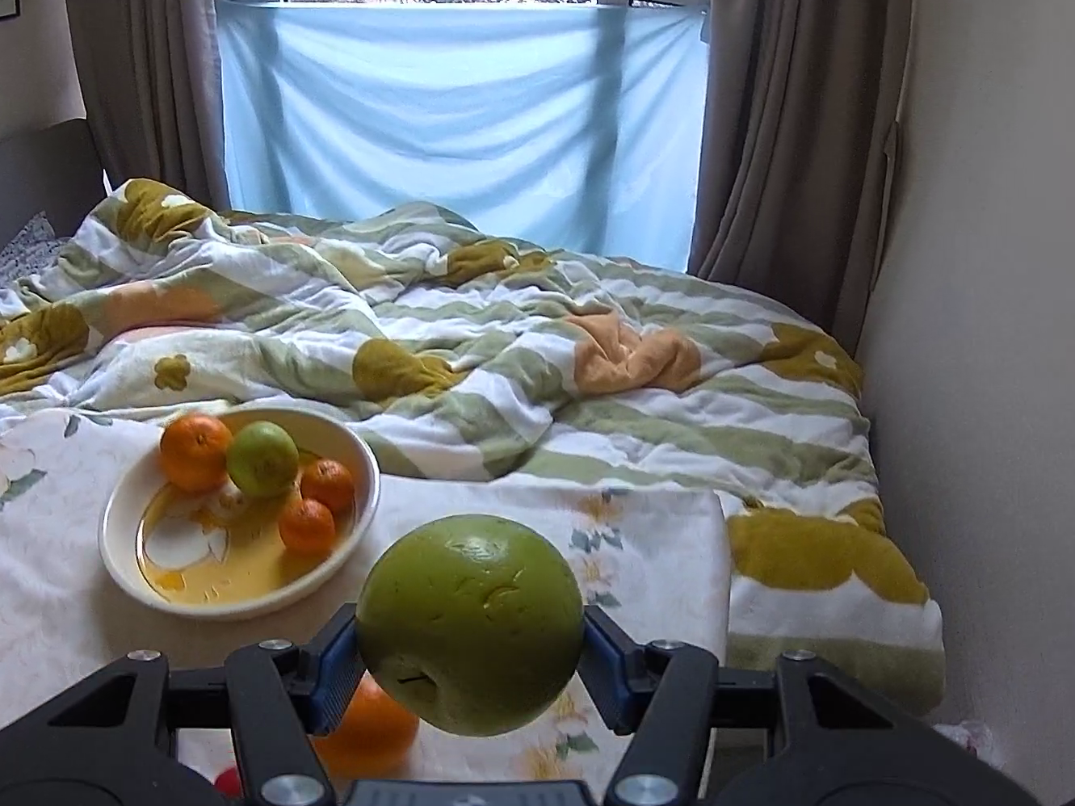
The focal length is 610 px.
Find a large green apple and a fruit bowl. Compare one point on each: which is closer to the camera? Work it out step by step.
Large green apple: at (469, 617), depth: about 10.9 cm
Fruit bowl: at (321, 438), depth: about 43.9 cm
Comparison: 10.9 < 43.9
Closer to the camera: large green apple
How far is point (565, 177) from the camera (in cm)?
136.1
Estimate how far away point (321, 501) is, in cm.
38.4
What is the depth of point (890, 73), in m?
0.77
